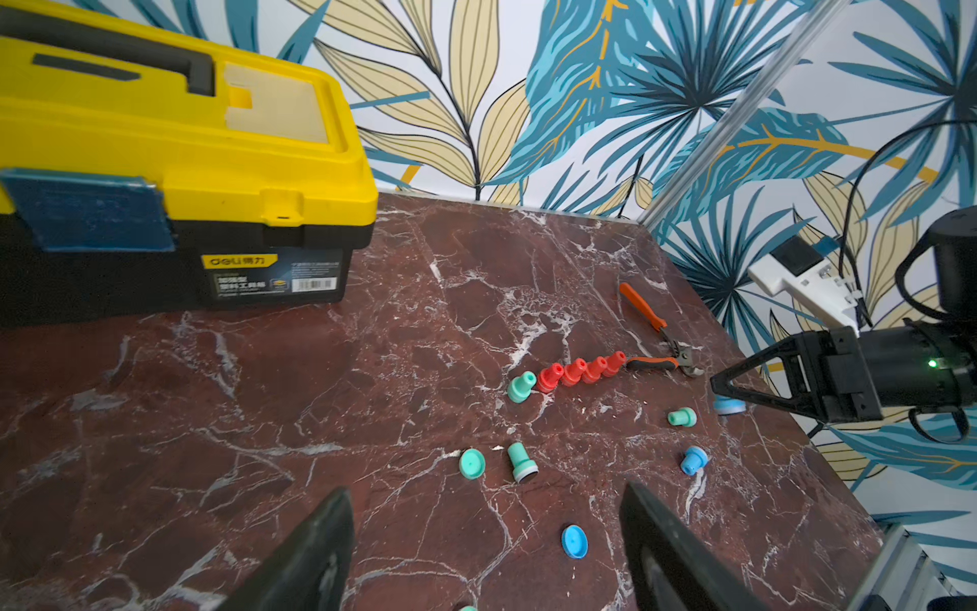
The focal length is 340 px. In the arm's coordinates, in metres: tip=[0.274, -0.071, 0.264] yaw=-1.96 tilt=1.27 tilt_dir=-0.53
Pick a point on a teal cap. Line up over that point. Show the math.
Teal cap: at (473, 461)
Going straight down, the gripper lands at: (353, 598)
Error right in the image ≈ 0.092 m
Error up in the image ≈ 0.107 m
Image right, in the arm's axes = (cos(yaw), sin(yaw)) = (cos(-1.96), sin(-1.96)) = (-0.379, -0.925)
Image up, in the arm's axes = (-sin(yaw), cos(yaw)) = (0.925, -0.379)
Move = error right × image right + error up × image up = 0.092 × (-0.379, -0.925) + 0.107 × (0.925, -0.379) = (0.064, -0.126) m
Target = tip + move = (0.274, -0.071) + (0.064, -0.126) = (0.338, -0.197) m
Length of the move = √(0.064² + (-0.126)²) = 0.141 m
Already lined up (within 0.02 m)? 0.141 ≥ 0.02, so no
